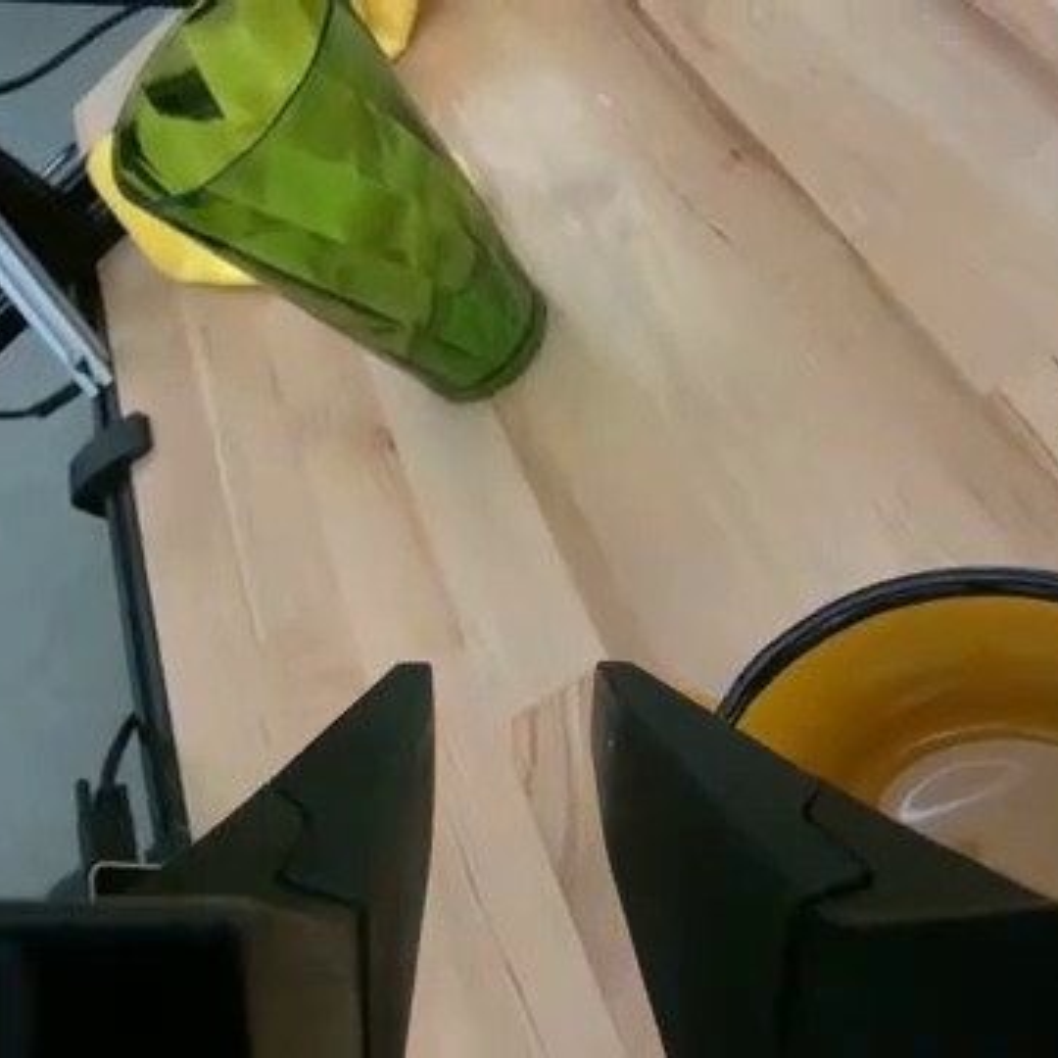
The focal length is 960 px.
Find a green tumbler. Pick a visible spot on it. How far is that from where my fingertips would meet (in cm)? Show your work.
Where the fingertips would meet: at (530, 699), depth ≈ 10.9 cm
Green tumbler: at (283, 157), depth ≈ 27.2 cm
Forward = object depth - fingertip depth = 27.2 - 10.9 = 16.3 cm
Right of the fingertips ≈ -5.4 cm
Down from the fingertips ≈ -12.6 cm
Total distance = sqrt(forward^2 + right^2 + down^2) = sqrt(16.3^2 + (-5.4)^2 + (-12.6)^2) = 21.3 cm
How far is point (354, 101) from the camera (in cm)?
28.0
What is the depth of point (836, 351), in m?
0.317
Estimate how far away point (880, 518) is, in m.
0.290
